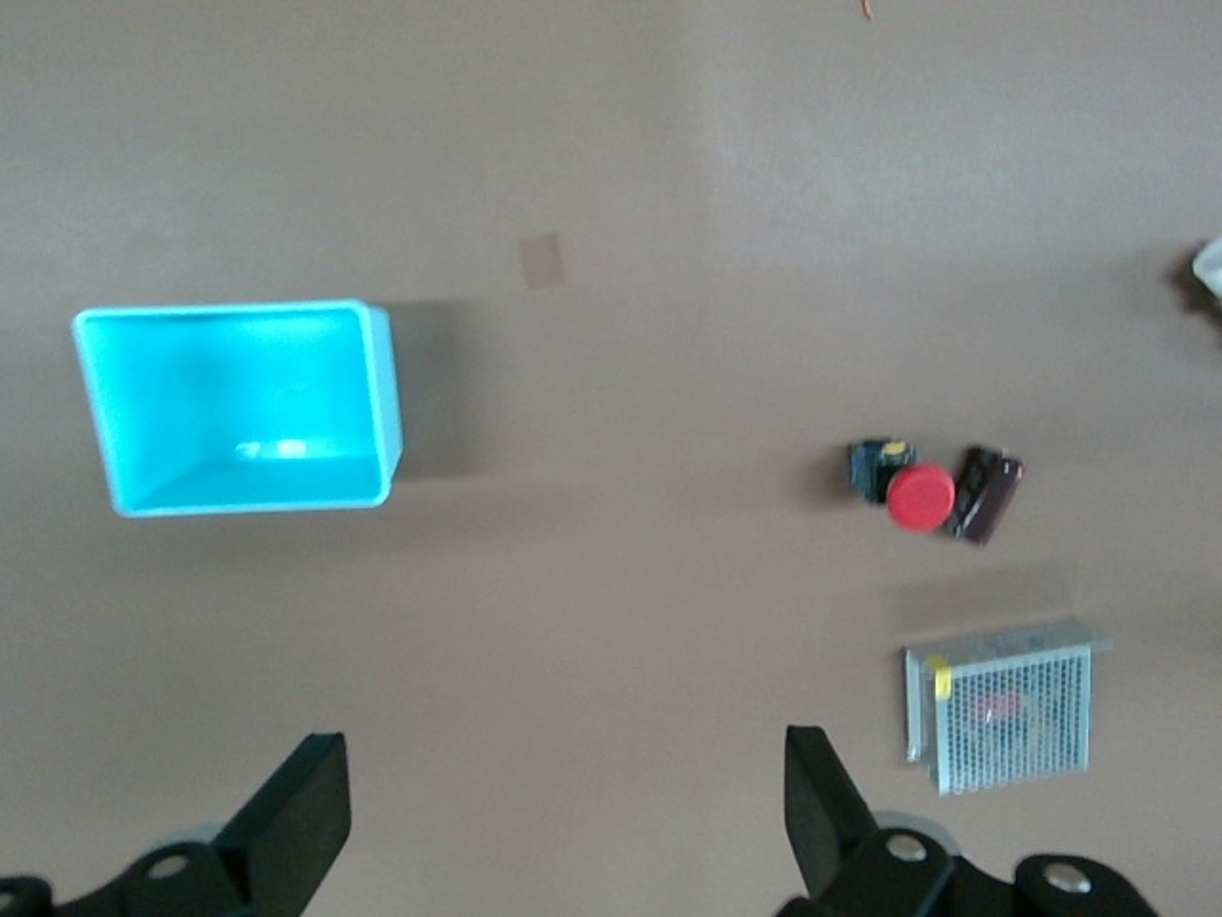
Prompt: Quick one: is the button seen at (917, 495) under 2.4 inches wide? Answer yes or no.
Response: yes

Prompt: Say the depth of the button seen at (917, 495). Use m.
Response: From where the picture was taken, the button seen at (917, 495) is about 0.412 metres away.

